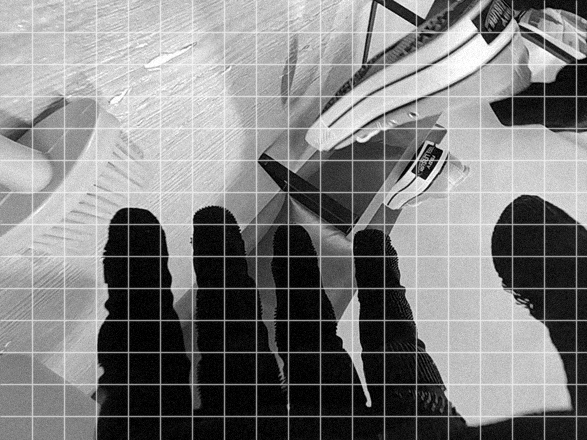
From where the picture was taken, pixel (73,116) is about 15.9 centimeters away.
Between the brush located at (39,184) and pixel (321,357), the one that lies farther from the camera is the brush located at (39,184).
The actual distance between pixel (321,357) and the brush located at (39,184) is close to 14.1 centimeters.
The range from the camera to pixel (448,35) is 20.0 centimeters.
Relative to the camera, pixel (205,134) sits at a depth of 30.0 centimeters.
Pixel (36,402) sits 21.2 centimeters from the camera.
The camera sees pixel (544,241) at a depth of 6.8 centimeters.
